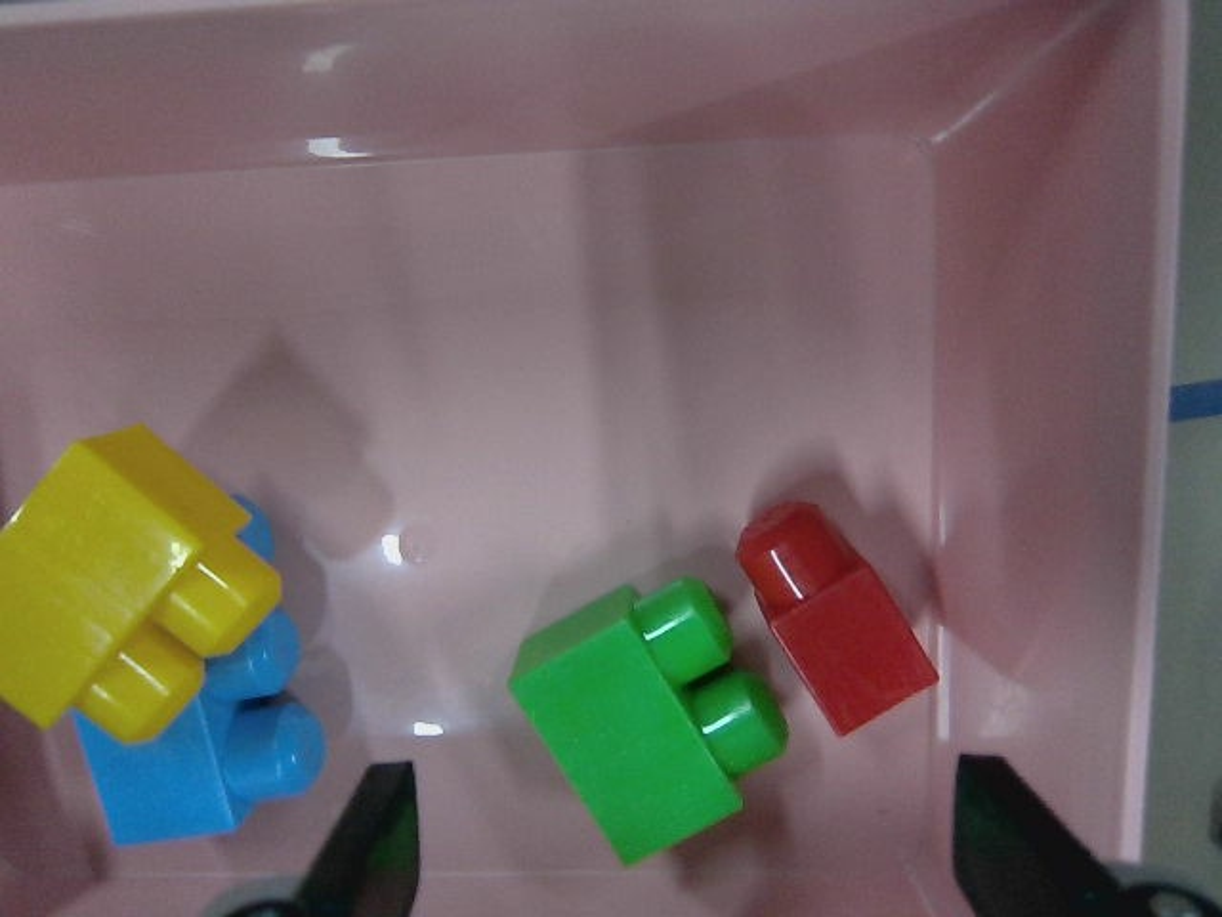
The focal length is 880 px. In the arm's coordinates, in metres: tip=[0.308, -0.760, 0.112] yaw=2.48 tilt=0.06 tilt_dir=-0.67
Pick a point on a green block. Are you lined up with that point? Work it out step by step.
Green block: pixel (652, 726)
Spot straight below the gripper: (679, 654)
Offset right in the picture ≈ -0.007 m
Offset up in the picture ≈ -0.020 m
Picture right, in the arm's axes = (cos(yaw), sin(yaw)) = (cos(2.48), sin(2.48)) = (-0.789, 0.614)
Picture up, in the arm's axes = (-sin(yaw), cos(yaw)) = (-0.614, -0.789)
Move = offset right × picture right + offset up × picture up = -0.007 × (-0.789, 0.614) + (-0.020) × (-0.614, -0.789) = (0.018, 0.011) m
Target = tip + move = (0.308, -0.760) + (0.018, 0.011) = (0.326, -0.749) m
Distance to move = √(0.018² + 0.011²) = 0.021 m
Lined up (within 0.02 m)? 0.021 ≥ 0.02, so no
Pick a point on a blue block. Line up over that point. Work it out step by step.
Blue block: pixel (239, 749)
Spot straight below the gripper: (679, 654)
Offset right in the picture ≈ -0.121 m
Offset up in the picture ≈ -0.027 m
Picture right, in the arm's axes = (cos(yaw), sin(yaw)) = (cos(2.48), sin(2.48)) = (-0.789, 0.614)
Picture up, in the arm's axes = (-sin(yaw), cos(yaw)) = (-0.614, -0.789)
Move = offset right × picture right + offset up × picture up = -0.121 × (-0.789, 0.614) + (-0.027) × (-0.614, -0.789) = (0.112, -0.053) m
Target = tip + move = (0.308, -0.760) + (0.112, -0.053) = (0.420, -0.813) m
Distance to move = √(0.112² + (-0.053)²) = 0.124 m
Already lined up (within 0.02 m)? 0.124 ≥ 0.02, so no
